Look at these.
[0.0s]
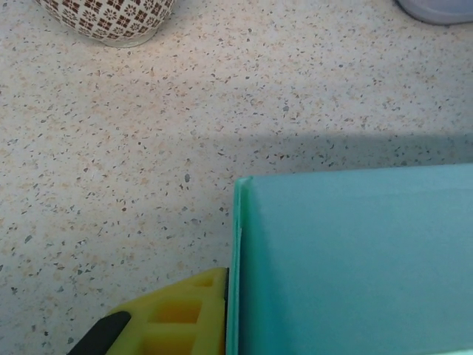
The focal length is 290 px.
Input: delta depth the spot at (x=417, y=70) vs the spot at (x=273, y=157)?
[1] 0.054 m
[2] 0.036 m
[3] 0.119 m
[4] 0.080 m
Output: [2] 0.036 m
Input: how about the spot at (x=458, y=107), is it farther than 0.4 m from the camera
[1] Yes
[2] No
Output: [2] No
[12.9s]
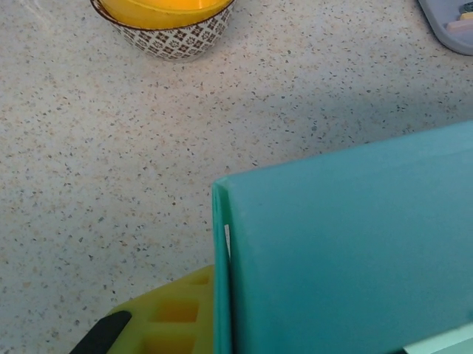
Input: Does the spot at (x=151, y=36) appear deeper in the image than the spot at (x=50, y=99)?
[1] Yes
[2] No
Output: [2] No
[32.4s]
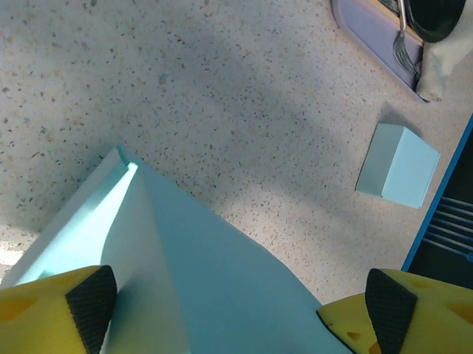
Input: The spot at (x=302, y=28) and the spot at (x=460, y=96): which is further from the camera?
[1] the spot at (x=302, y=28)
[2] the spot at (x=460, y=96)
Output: [2] the spot at (x=460, y=96)
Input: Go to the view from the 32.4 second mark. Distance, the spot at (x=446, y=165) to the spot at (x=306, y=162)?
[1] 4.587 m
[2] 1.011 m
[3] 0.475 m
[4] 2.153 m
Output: [3] 0.475 m
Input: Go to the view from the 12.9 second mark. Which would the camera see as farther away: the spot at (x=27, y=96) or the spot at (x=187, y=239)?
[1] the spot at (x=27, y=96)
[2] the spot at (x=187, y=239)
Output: [1] the spot at (x=27, y=96)
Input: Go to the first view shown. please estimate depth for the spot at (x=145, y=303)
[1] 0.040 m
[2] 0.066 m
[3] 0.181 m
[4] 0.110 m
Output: [2] 0.066 m
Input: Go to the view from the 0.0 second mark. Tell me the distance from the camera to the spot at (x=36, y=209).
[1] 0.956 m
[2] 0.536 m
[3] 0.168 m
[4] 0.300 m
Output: [3] 0.168 m
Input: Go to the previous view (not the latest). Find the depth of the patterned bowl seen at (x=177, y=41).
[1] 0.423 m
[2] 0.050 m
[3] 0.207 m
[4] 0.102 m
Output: [3] 0.207 m
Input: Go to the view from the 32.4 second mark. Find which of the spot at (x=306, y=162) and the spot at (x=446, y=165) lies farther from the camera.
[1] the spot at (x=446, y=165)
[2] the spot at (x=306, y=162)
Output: [1] the spot at (x=446, y=165)
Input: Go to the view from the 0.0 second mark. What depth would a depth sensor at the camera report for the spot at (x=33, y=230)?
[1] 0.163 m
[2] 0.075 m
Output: [1] 0.163 m
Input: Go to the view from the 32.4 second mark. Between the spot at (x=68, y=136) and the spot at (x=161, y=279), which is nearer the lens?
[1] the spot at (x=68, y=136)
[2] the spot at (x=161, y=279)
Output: [2] the spot at (x=161, y=279)
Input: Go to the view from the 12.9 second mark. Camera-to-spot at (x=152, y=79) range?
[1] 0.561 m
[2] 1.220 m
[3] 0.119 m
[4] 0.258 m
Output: [4] 0.258 m
